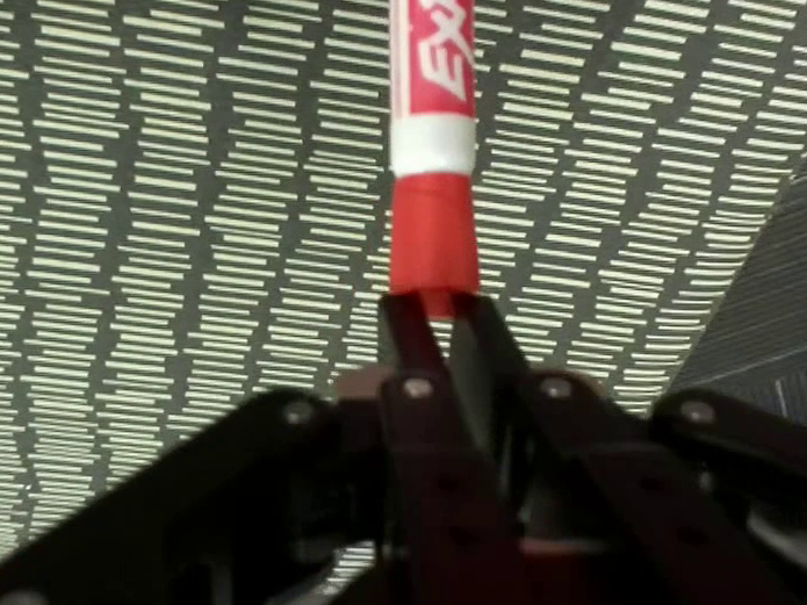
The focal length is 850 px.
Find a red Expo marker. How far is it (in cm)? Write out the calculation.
Position in the image: (432, 26)
Opposite edges: (391, 78), (473, 78)
Apparent size = 473 - 391 = 82 px
Actual size ≈ 1.7 cm
Depth = focal length · actual size / apparent size = 850 · 1.7 / 82 = 17.6 cm
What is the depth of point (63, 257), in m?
0.36
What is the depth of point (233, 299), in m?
0.37
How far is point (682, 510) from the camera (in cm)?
9.3
